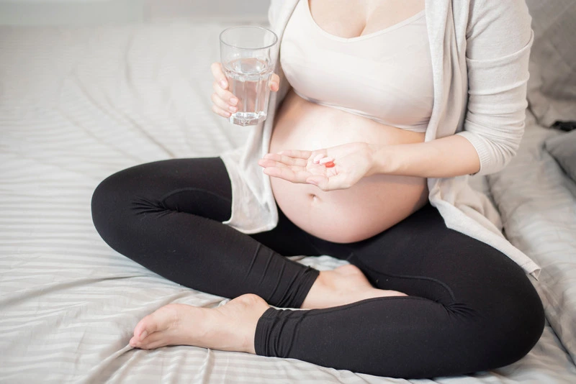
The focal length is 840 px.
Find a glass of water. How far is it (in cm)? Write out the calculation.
Position in the image: (248, 70)
Opposite edges: (247, 26), (250, 124)
Apparent size = √((250 − 247)² + (124 − 26)²) = 98 px
Physical size ≈ 14.3 cm
Depth = focal length × physical size / apparent size = 840 × 14.3 / 98 = 122.6 cm
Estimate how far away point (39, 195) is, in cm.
146.8
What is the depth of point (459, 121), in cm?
132.9
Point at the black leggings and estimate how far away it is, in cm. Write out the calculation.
Position in the image: (344, 337)
Opposite edges: (92, 204), (538, 337)
Apparent size = √((538 − 92)² + (337 − 204)²) = 465 px
Physical size ≈ 70.7 cm
Depth = focal length × physical size / apparent size = 840 × 70.7 / 465 = 127.7 cm
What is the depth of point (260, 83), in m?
1.207
